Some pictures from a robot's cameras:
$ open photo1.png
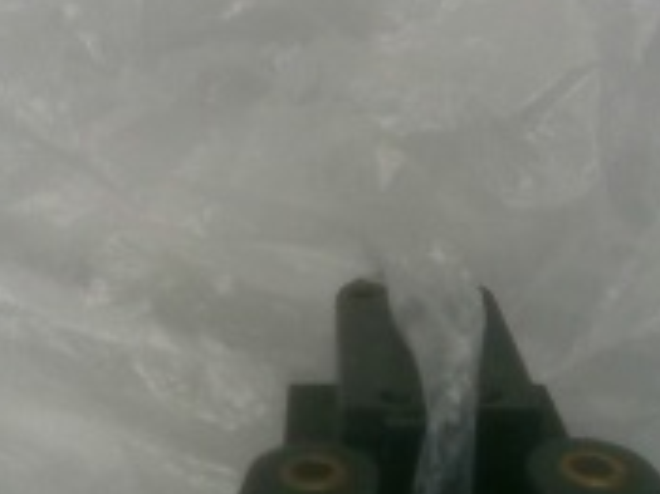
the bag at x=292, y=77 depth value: 13.1 cm.
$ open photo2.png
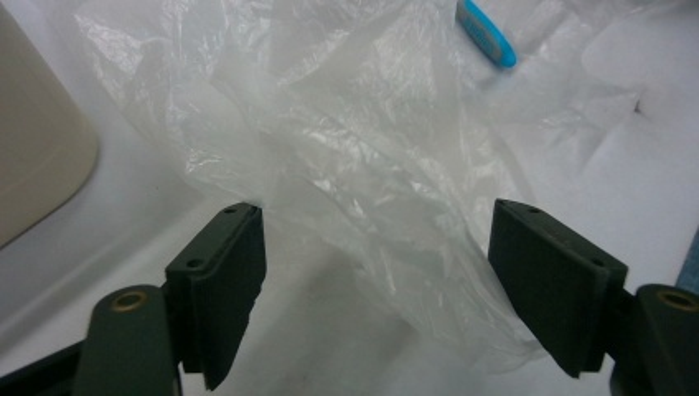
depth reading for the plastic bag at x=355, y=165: 14.6 cm.
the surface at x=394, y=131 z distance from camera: 16.6 cm.
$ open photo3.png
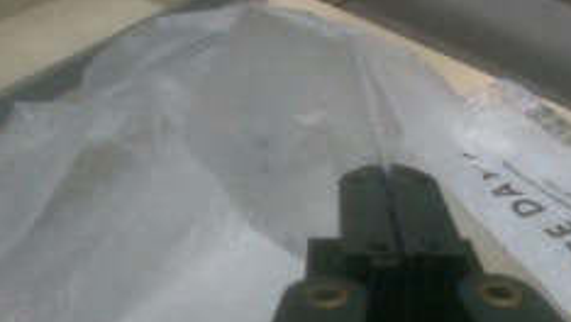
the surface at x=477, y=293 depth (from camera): 6.7 cm.
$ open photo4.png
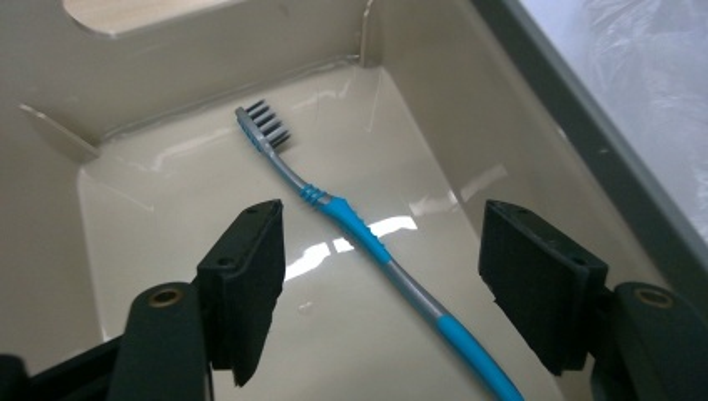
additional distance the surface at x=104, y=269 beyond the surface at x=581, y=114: 6.9 cm.
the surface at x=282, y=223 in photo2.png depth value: 13.3 cm.
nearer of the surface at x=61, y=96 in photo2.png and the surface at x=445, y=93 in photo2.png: The surface at x=61, y=96 in photo2.png.
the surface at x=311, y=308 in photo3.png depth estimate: 6.8 cm.
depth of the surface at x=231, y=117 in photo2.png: 15.3 cm.
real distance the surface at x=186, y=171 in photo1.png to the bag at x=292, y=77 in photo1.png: 2.3 cm.
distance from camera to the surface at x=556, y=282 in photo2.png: 7.5 cm.
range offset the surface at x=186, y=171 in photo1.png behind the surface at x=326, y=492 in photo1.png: 5.6 cm.
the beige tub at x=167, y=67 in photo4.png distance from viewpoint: 16.9 cm.
